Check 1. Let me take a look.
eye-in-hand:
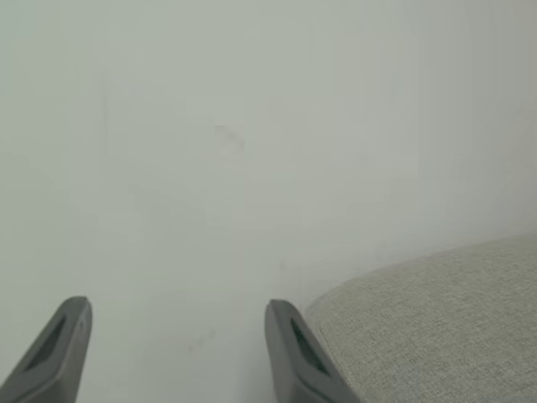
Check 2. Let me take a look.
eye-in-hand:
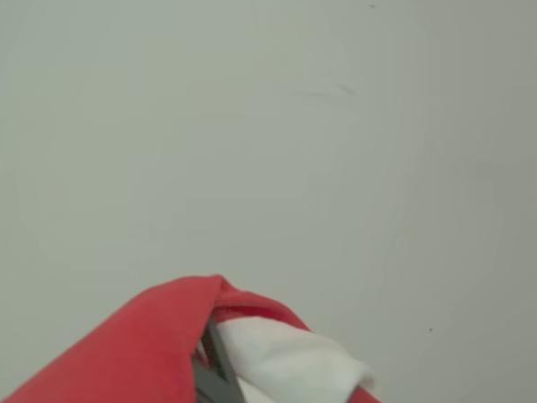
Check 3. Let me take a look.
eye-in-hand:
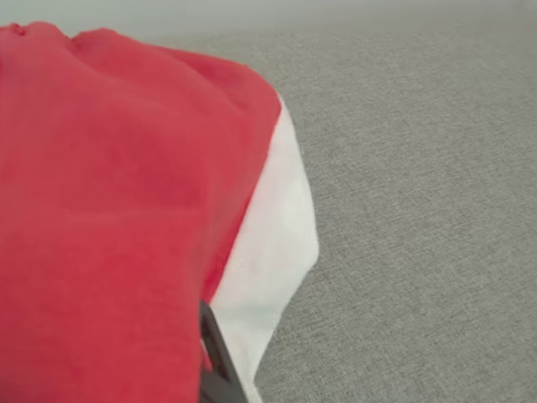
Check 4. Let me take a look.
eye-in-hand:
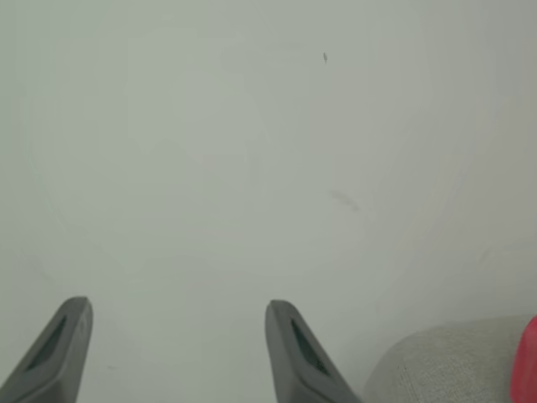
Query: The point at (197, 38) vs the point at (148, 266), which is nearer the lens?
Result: Going with the point at (197, 38).
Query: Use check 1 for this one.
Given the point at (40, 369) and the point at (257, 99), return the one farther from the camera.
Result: Farther: the point at (257, 99)
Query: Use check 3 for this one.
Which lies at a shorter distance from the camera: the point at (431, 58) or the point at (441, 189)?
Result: The point at (441, 189) sits closer.
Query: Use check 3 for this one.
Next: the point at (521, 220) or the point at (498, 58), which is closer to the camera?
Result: The point at (521, 220) is closer.
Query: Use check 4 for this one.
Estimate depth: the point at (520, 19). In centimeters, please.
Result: Maybe 50.5 cm.
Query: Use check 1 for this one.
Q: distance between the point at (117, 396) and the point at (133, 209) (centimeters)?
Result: Close to 23.9 cm.
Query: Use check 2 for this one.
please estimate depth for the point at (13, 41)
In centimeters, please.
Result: I'd estimate 39.4 cm.
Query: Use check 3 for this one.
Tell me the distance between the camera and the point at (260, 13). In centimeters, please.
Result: It's 48.2 cm away.
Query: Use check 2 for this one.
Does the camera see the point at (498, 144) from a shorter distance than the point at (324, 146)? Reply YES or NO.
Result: NO
